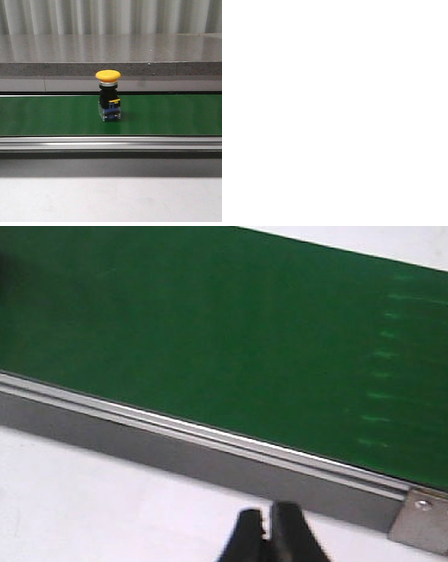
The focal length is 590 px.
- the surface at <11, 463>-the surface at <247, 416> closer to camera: surface at <247, 416>
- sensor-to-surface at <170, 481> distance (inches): 14.5
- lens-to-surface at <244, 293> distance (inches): 14.0
